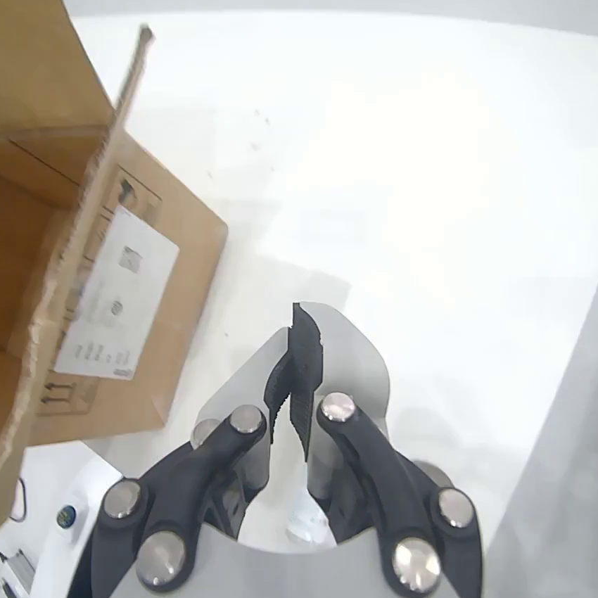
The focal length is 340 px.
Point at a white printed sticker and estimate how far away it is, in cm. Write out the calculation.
Location: (116, 303)
Endpoints: (91, 377), (148, 225)
Apparent span = sqrt((148 - 91)^2 + (377 - 225)^2) = 162 px
True span: about 12.8 cm
Distance from the camera = focal length * true span / apparent span = 340 * 12.8 / 162 = 26.9 cm
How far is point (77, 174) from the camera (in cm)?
33.1
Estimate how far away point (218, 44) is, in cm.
43.5
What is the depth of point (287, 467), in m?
0.315
